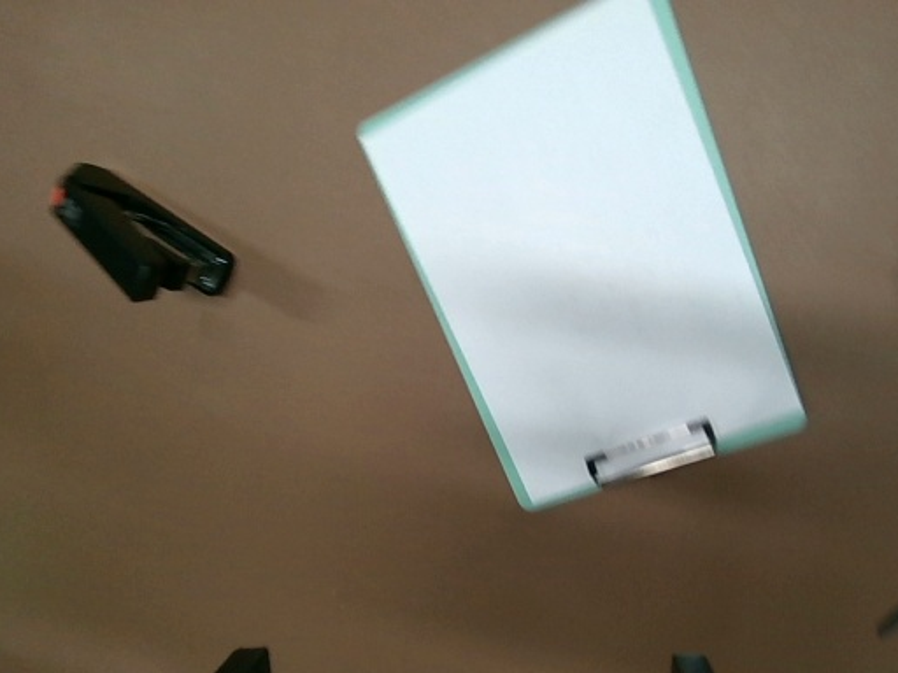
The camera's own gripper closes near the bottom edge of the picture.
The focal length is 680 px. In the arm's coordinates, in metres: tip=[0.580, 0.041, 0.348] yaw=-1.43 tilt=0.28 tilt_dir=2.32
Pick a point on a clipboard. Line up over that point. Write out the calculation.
Clipboard: pixel (555, 183)
Spot straight below the gripper: (611, 378)
Offset right in the picture ≈ -0.041 m
Offset up in the picture ≈ 0.134 m
Picture right, in the arm's axes = (cos(yaw), sin(yaw)) = (cos(-1.43), sin(-1.43)) = (0.140, -0.990)
Picture up, in the arm's axes = (-sin(yaw), cos(yaw)) = (0.990, 0.140)
Move = offset right × picture right + offset up × picture up = -0.041 × (0.140, -0.990) + 0.134 × (0.990, 0.140) = (0.127, 0.059) m
New position = tip + move = (0.580, 0.041) + (0.127, 0.059) = (0.707, 0.100) m
Length of the move = √(0.127² + 0.059²) = 0.140 m
Lined up to begin with (within 0.02 m)? 0.140 ≥ 0.02, so no
